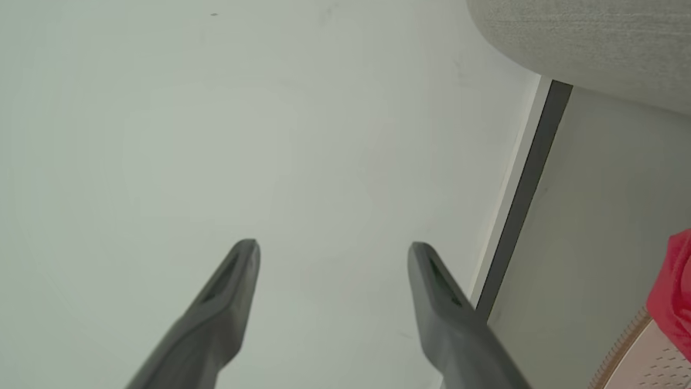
Need depth of the spot at (170,154) from the camera. 62.6 cm
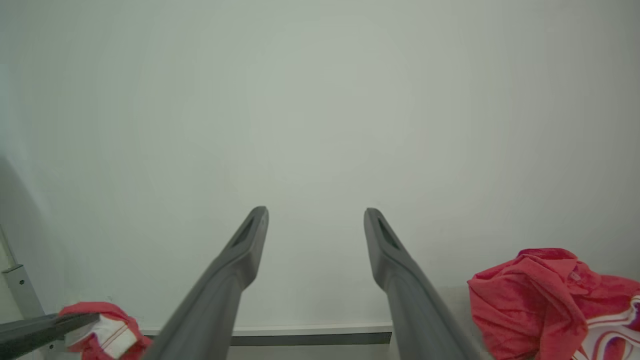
Need depth of the spot at (239,184) from the camera. 64.6 cm
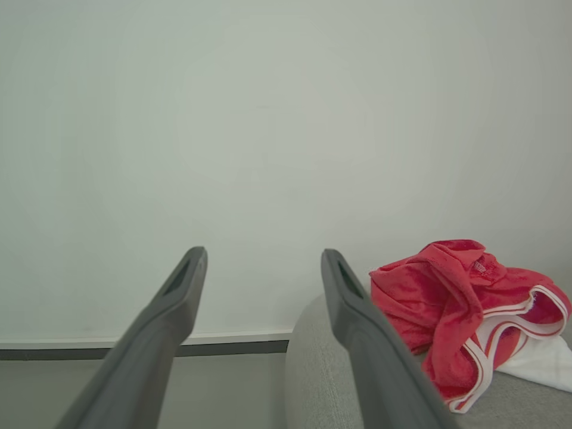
Need depth of the spot at (337,129) from the camera. 60.4 cm
